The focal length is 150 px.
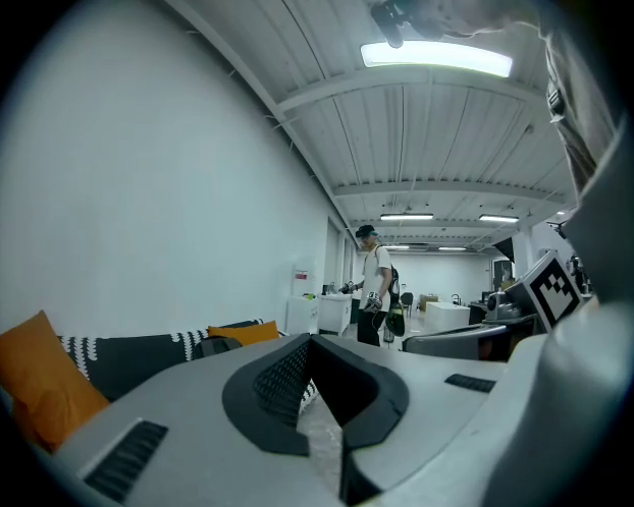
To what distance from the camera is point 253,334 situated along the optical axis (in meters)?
0.98

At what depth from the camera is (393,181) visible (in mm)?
2496

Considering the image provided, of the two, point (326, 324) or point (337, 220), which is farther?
point (337, 220)

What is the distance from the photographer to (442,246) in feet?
15.25

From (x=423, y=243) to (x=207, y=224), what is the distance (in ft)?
19.65

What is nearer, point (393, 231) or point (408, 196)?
point (408, 196)

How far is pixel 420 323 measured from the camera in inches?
148.15

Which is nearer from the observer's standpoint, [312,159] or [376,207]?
[312,159]

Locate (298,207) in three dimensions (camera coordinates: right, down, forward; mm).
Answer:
(-256, -635, 2039)

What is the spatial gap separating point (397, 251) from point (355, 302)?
325.2 cm

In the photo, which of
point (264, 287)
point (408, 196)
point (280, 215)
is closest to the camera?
point (264, 287)

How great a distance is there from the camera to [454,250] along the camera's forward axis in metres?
4.70

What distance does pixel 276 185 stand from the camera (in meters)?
1.60

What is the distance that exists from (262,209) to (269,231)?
239mm

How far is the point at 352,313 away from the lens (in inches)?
138.86

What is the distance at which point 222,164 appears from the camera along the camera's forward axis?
0.97 m

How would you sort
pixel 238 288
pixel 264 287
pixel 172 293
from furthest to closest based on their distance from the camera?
pixel 264 287, pixel 238 288, pixel 172 293

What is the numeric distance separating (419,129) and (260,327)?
8.855 feet

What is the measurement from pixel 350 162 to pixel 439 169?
1.50m

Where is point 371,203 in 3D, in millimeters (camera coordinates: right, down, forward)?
(1264, -1172, 3370)

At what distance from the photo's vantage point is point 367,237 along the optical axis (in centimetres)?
164.7

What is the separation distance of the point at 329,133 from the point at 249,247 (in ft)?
5.71

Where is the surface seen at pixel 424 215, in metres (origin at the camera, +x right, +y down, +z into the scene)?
(2.303, -0.823, 2.871)
